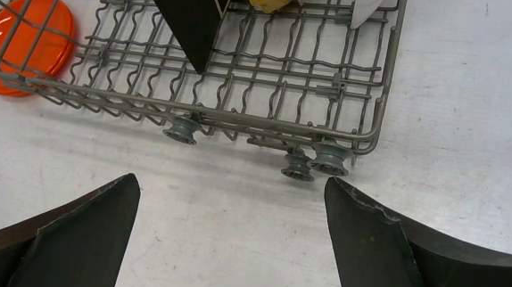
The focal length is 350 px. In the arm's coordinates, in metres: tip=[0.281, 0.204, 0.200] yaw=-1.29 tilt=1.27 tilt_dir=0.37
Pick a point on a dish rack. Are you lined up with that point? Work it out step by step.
Dish rack: at (295, 81)
Going straight down, the gripper lands at: (298, 236)
Gap right in the image ≈ 0.006 m
Gap up in the image ≈ 0.153 m
Image right, in the arm's axes = (cos(yaw), sin(yaw)) = (cos(-1.29), sin(-1.29)) = (0.277, -0.961)
Image up, in the arm's axes = (-sin(yaw), cos(yaw)) = (0.961, 0.277)
Move = gap right * image right + gap up * image up = 0.006 * (0.277, -0.961) + 0.153 * (0.961, 0.277) = (0.149, 0.037) m
Goal = tip + move = (0.281, 0.204) + (0.149, 0.037) = (0.430, 0.241) m
Distance to move = sqrt(0.149^2 + 0.037^2) = 0.154 m
Lined up (within 0.02 m)? 0.154 >= 0.02, so no
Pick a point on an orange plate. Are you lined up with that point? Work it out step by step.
Orange plate: at (53, 48)
Going straight down, the gripper lands at: (298, 236)
Gap right in the image ≈ -0.292 m
Gap up in the image ≈ 0.235 m
Image right, in the arm's axes = (cos(yaw), sin(yaw)) = (cos(-1.29), sin(-1.29)) = (0.277, -0.961)
Image up, in the arm's axes = (-sin(yaw), cos(yaw)) = (0.961, 0.277)
Move = gap right * image right + gap up * image up = -0.292 * (0.277, -0.961) + 0.235 * (0.961, 0.277) = (0.145, 0.346) m
Goal = tip + move = (0.281, 0.204) + (0.145, 0.346) = (0.426, 0.550) m
Distance to move = sqrt(0.145^2 + 0.346^2) = 0.375 m
Lined up (within 0.02 m)? 0.375 >= 0.02, so no
